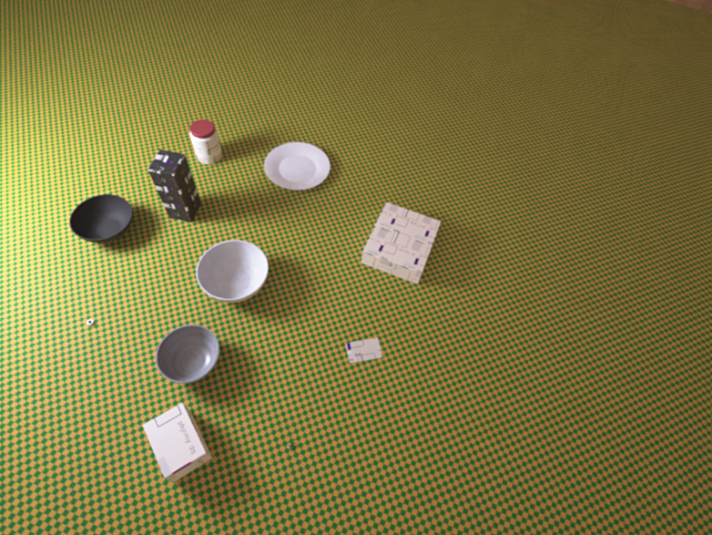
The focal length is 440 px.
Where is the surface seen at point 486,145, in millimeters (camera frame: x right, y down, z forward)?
(466, -435, 1570)

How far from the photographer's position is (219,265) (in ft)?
3.950

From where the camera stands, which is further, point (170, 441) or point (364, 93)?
point (364, 93)

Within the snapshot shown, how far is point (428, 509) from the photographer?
0.948 m

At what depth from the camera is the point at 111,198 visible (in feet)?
4.121

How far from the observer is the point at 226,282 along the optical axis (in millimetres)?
1193

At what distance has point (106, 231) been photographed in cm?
124.8

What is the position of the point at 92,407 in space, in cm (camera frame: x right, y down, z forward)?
(-59.8, 31.8, 100.1)

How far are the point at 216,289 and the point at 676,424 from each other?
121.6 cm

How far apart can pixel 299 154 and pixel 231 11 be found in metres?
0.892

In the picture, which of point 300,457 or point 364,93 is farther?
point 364,93

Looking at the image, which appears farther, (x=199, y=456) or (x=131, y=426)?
(x=131, y=426)

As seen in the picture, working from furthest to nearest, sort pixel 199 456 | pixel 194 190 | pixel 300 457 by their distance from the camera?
pixel 194 190, pixel 300 457, pixel 199 456

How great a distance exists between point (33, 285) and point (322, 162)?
0.878 metres

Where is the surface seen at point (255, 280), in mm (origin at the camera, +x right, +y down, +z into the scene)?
(-273, 34, 1199)

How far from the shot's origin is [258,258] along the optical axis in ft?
3.942

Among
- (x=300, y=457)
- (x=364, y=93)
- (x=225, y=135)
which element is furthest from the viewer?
(x=364, y=93)

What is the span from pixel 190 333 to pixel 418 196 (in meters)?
0.794

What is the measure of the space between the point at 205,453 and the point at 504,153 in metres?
1.317

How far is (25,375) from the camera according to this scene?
40.46 inches

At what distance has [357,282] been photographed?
4.033 feet

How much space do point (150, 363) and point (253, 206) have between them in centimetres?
53.3

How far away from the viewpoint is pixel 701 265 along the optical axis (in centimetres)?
136.1
